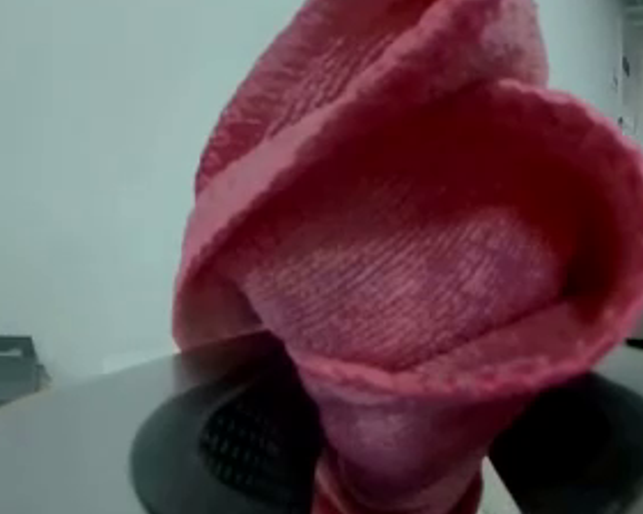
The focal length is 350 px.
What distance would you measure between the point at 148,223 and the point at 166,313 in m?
0.165

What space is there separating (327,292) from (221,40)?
0.619 m

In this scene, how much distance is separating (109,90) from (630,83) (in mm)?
3872

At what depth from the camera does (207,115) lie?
1.840 feet

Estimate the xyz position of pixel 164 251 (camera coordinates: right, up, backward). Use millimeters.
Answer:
(-270, 1, -600)

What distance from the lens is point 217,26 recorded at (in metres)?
0.509

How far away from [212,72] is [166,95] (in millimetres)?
88

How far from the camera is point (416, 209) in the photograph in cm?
5.7

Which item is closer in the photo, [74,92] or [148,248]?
[74,92]

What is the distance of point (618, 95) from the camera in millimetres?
1949

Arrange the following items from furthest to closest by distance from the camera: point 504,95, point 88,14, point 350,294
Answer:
point 88,14
point 350,294
point 504,95

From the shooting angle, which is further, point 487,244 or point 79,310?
point 79,310

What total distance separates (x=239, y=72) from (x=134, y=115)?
7.74 inches

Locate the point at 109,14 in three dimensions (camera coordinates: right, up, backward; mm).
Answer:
(-350, 343, -421)

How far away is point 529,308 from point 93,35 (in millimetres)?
630

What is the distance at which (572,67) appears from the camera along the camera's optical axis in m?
1.312

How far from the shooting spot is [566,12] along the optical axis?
45.84 inches

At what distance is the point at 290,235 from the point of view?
0.063m

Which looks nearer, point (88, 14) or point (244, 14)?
point (88, 14)

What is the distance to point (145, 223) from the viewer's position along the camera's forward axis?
569 mm

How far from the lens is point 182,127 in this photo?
1.795 feet

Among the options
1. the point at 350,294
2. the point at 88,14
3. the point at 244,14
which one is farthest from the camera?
the point at 244,14

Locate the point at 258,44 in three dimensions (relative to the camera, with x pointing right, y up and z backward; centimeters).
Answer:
(-13.0, 37.8, -55.6)
